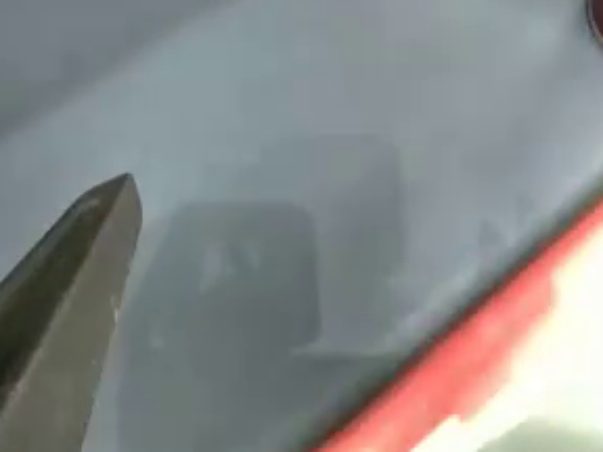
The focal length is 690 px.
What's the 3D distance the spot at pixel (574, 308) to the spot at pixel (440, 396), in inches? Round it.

2 inches

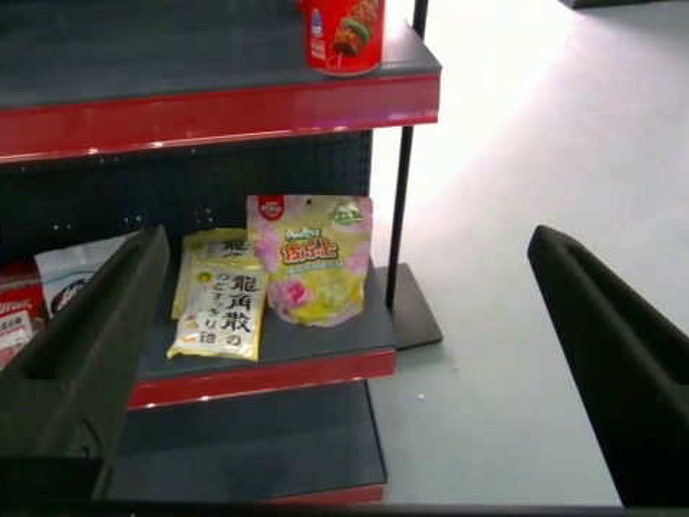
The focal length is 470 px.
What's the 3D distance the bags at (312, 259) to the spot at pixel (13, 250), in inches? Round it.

22 inches

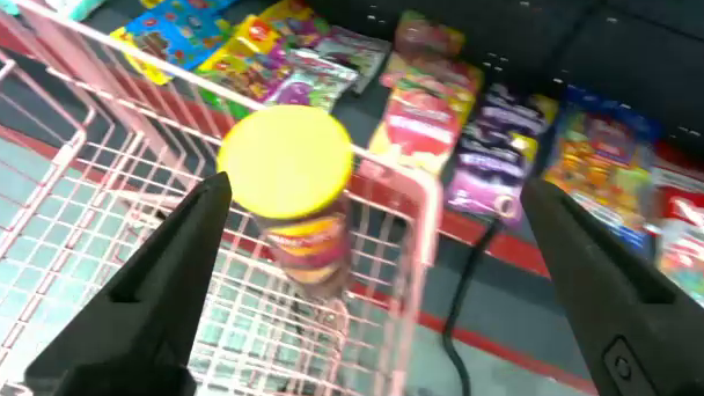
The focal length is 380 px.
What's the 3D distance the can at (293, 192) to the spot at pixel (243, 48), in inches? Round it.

19 inches

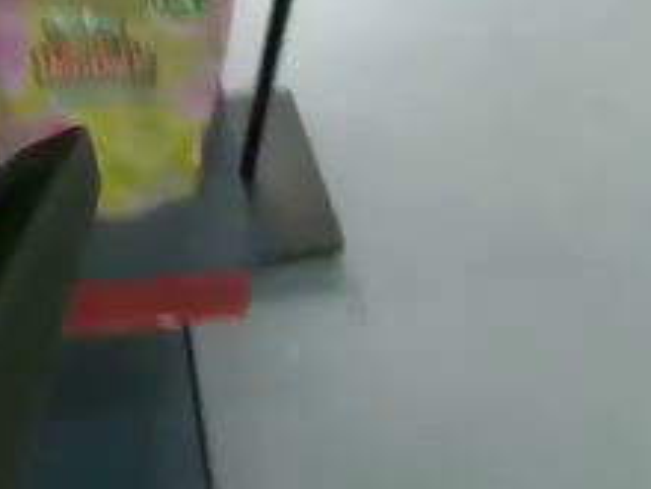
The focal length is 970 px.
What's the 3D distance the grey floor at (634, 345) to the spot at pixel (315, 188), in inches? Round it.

21 inches

